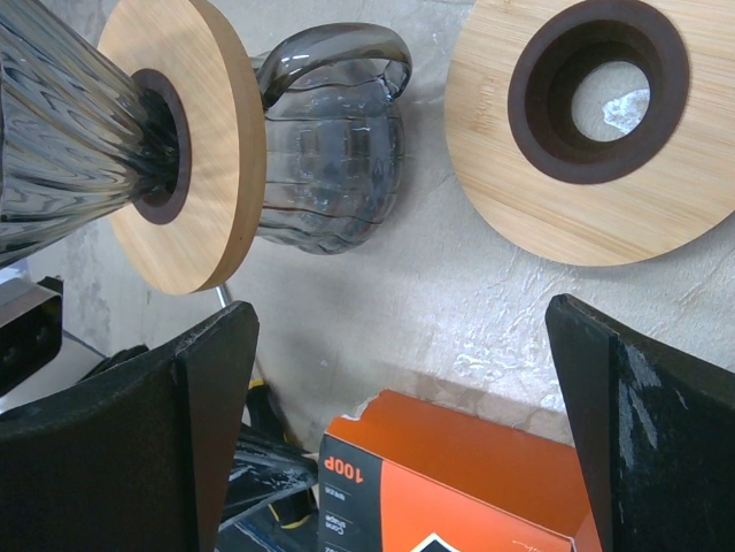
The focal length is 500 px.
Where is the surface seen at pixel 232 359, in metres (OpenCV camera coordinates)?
(-0.034, 0.021, 0.127)

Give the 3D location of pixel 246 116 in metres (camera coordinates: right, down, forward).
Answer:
(-0.040, -0.053, 0.169)

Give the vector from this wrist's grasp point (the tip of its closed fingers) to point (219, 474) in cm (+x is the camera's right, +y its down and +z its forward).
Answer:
(-4.1, 1.7, -3.1)

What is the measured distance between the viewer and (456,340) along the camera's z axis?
0.249m

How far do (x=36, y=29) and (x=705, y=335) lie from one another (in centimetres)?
23.5

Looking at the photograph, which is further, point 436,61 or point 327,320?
point 327,320

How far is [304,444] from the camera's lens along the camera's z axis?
0.344m

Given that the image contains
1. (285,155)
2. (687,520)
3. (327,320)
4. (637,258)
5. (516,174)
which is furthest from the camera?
(327,320)

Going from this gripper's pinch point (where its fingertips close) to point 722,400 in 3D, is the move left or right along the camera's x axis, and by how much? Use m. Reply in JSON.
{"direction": "right", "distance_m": 0.042}

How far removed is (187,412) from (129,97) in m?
0.127

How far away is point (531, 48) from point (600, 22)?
0.025 m

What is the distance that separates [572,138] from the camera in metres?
0.189

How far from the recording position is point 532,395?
0.225m

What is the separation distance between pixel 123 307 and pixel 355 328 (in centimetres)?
33.5

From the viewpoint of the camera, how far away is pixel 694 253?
0.174 meters

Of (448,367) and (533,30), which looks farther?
(448,367)

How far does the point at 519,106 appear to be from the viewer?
18.5 centimetres

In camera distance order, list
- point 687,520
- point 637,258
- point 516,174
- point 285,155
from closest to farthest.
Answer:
point 687,520, point 637,258, point 516,174, point 285,155

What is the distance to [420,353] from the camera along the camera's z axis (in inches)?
10.46

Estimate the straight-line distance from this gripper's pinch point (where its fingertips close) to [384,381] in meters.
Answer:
0.142

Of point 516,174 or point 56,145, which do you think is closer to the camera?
point 56,145

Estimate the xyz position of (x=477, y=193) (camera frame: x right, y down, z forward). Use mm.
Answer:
(45, -34, 203)

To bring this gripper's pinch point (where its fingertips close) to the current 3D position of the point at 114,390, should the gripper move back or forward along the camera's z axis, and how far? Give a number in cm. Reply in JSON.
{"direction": "back", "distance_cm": 6.2}

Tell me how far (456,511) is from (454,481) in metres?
0.011

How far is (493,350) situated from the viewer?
0.775 ft

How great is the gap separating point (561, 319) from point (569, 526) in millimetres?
89

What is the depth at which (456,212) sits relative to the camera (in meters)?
0.240
